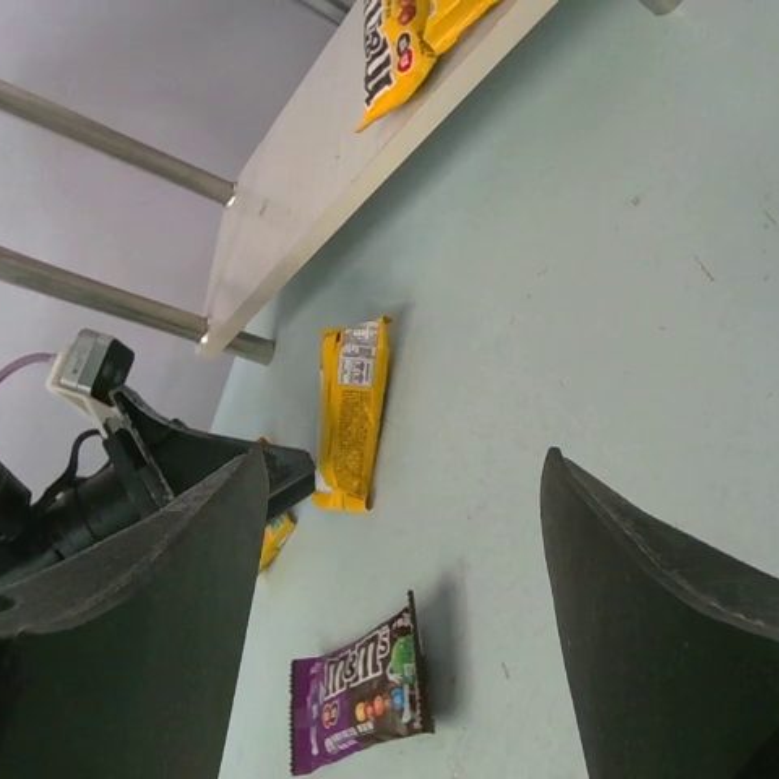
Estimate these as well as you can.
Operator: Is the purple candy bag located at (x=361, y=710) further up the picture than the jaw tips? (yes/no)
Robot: No
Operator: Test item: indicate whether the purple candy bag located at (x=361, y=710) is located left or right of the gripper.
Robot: Left
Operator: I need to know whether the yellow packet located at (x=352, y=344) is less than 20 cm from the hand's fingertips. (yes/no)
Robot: No
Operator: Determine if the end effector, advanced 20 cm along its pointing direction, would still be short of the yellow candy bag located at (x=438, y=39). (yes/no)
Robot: Yes
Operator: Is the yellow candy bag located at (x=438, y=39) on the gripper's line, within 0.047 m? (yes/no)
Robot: Yes
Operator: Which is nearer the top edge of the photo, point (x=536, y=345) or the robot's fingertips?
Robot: Point (x=536, y=345)
